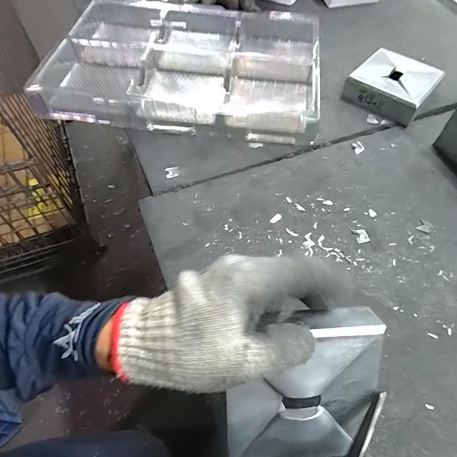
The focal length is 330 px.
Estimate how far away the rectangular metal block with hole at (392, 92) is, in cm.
58.2
